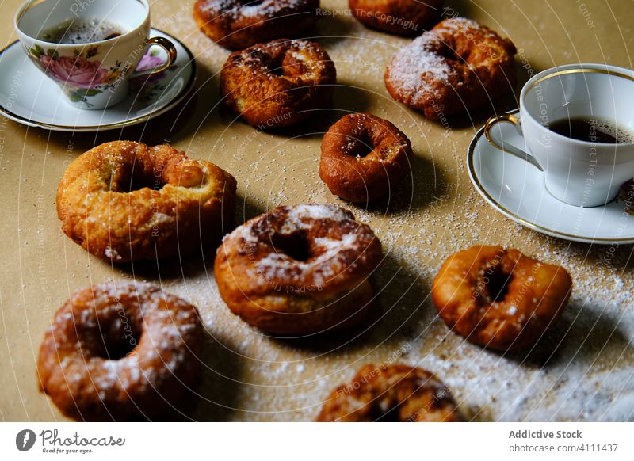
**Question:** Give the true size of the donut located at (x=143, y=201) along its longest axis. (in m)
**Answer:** 0.092 m

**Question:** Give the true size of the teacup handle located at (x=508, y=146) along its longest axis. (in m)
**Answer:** 0.041 m

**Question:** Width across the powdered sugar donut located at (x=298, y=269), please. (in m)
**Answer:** 0.081 m

